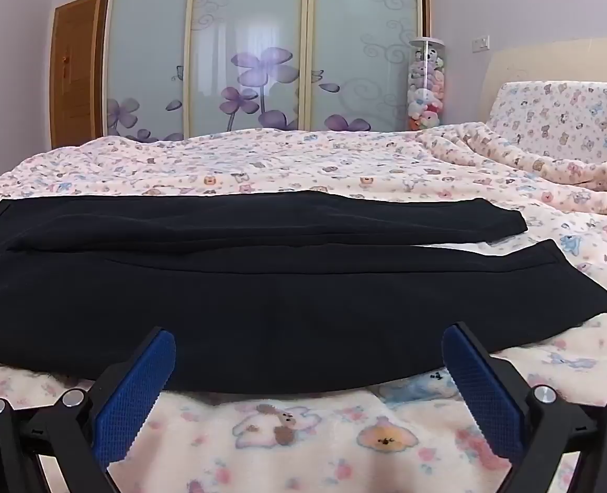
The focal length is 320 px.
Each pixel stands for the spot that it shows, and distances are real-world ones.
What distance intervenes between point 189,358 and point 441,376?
6.43 inches

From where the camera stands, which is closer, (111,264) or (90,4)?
(111,264)

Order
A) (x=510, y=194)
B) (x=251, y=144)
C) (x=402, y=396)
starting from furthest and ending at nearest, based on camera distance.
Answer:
1. (x=251, y=144)
2. (x=510, y=194)
3. (x=402, y=396)

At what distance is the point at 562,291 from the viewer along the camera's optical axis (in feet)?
0.82

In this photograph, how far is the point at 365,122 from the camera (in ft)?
7.20

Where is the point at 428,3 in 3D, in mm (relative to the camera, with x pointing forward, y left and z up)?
(1785, -929, 1817)

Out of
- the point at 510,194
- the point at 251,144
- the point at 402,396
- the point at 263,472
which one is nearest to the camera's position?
the point at 263,472

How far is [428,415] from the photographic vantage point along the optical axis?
0.15 meters

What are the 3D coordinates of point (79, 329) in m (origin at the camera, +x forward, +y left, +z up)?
(0.207, 0.178, -0.067)

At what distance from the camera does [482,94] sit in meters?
1.28

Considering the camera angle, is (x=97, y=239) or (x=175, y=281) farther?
(x=97, y=239)

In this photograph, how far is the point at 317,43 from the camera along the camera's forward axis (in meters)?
1.95

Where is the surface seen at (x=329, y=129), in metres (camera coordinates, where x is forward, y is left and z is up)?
(2.212, -0.188, 0.841)

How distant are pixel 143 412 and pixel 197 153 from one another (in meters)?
1.11

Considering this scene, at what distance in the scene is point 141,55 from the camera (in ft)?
6.21

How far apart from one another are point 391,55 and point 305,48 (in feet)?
2.05

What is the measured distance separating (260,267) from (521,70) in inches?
54.72

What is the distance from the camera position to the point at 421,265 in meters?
0.32

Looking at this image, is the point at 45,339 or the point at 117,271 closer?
the point at 45,339

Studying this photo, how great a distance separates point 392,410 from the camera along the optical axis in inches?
6.13

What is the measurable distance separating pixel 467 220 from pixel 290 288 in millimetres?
306

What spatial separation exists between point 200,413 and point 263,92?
2.27m

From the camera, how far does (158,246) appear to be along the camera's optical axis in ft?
1.10
